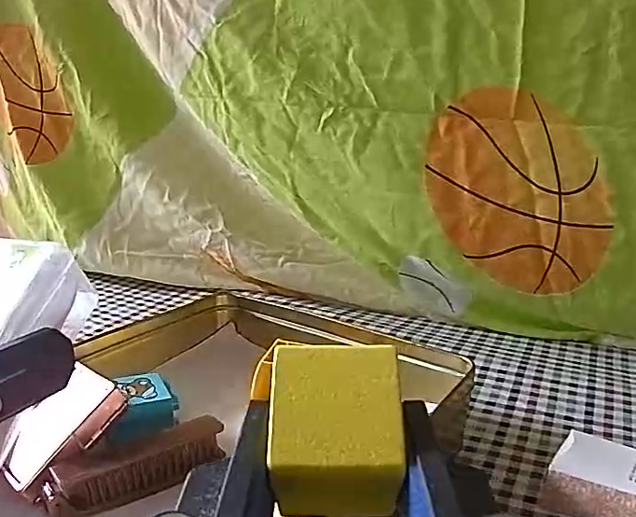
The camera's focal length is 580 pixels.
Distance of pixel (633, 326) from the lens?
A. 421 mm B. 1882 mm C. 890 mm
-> A. 421 mm
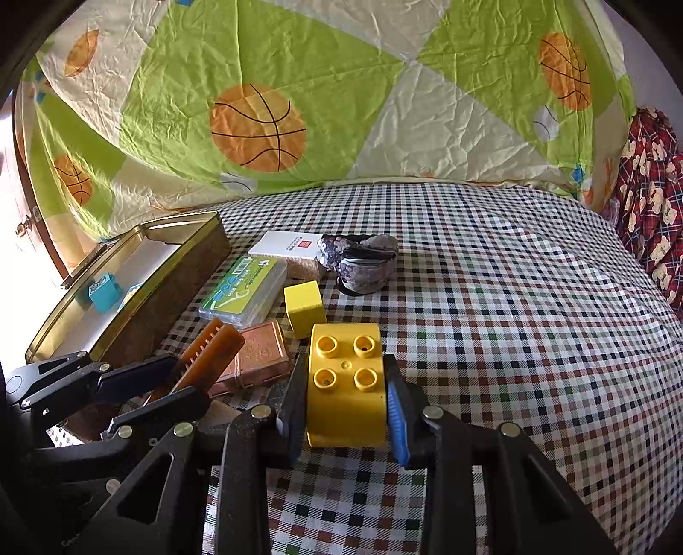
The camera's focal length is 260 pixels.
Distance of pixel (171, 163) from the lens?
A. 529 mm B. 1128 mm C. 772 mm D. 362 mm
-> D. 362 mm
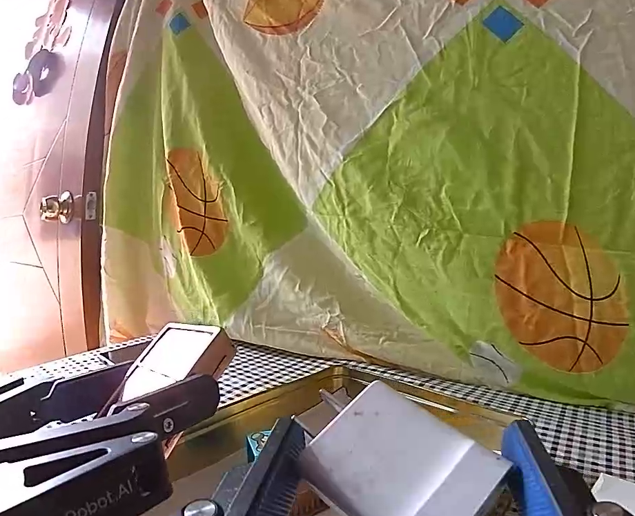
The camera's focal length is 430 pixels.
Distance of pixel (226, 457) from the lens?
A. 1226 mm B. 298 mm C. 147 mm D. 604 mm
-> B. 298 mm
